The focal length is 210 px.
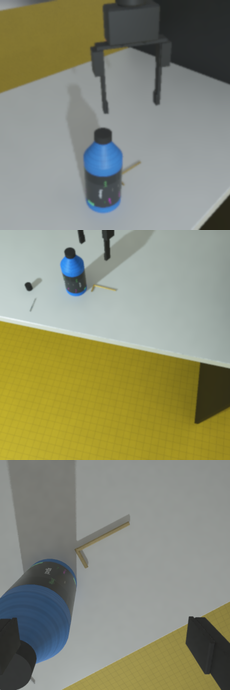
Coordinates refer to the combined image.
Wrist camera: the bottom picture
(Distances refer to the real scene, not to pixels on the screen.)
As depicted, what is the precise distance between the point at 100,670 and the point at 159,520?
125.7 cm

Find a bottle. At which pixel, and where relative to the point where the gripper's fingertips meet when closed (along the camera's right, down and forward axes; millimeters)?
(36,618), offset (-52, 4, 47)

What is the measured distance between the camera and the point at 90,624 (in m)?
0.30

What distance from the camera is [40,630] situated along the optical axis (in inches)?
5.99

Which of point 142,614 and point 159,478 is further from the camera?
point 142,614

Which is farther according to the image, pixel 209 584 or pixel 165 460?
pixel 209 584

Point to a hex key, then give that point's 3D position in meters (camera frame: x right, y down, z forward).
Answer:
[96, 540], at (-0.023, -0.043, 0.265)

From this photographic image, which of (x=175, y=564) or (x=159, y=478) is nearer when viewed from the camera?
(x=159, y=478)

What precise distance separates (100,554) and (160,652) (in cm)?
120.7

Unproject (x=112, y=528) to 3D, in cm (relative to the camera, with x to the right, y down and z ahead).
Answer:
(-0.4, -5.8, 26.7)

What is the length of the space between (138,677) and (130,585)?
126.4 cm

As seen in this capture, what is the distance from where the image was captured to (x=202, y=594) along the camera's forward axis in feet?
1.01

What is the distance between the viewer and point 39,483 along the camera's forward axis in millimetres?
241

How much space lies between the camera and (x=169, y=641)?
1313 millimetres

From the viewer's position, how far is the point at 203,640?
0.301 feet

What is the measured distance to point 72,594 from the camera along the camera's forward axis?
22.8 centimetres

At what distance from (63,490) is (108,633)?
0.663 ft

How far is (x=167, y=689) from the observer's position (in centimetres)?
142.8

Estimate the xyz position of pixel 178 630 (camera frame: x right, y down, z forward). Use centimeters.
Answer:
(37.6, 33.1, 129.7)
